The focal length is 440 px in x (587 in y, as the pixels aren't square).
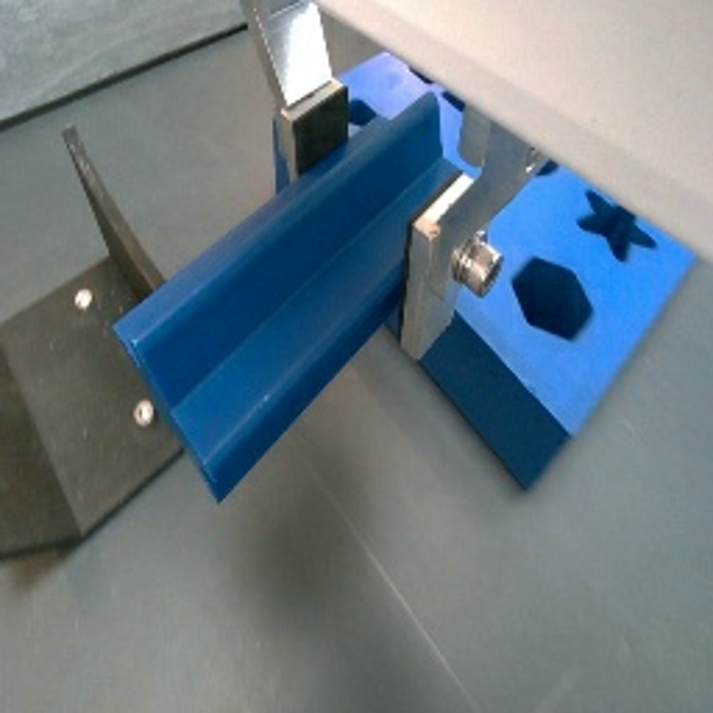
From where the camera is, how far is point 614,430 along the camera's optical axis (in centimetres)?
25.4

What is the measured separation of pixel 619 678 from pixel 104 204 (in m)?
0.304

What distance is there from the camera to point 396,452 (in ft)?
0.783

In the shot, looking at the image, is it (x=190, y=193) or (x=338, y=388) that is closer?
(x=338, y=388)

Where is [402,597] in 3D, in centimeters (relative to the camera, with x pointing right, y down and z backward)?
(2.6, 8.6, -20.6)

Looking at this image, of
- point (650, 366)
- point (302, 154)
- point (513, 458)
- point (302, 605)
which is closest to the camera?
point (302, 154)

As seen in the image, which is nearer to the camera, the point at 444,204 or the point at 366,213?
the point at 444,204

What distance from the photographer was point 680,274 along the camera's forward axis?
0.796ft

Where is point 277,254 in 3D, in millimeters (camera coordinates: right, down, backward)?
(-21, -22, -126)

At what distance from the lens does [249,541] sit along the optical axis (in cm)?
21.3

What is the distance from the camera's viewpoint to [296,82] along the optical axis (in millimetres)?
139

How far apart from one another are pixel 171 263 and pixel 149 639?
17.3 centimetres

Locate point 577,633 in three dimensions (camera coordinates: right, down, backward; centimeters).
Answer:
(10.9, 9.9, -20.4)

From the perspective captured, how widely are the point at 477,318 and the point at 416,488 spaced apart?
7.4 centimetres

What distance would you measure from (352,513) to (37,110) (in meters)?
0.346

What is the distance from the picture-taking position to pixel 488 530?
0.223 meters

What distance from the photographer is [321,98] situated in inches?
5.57

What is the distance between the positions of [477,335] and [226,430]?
0.469 ft

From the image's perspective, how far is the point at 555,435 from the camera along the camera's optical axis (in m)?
0.200

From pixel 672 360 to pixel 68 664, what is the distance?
0.358m

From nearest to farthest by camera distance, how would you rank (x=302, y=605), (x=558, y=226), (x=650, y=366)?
(x=302, y=605) < (x=558, y=226) < (x=650, y=366)

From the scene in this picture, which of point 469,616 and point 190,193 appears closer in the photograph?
point 469,616

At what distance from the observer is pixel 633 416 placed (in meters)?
0.259
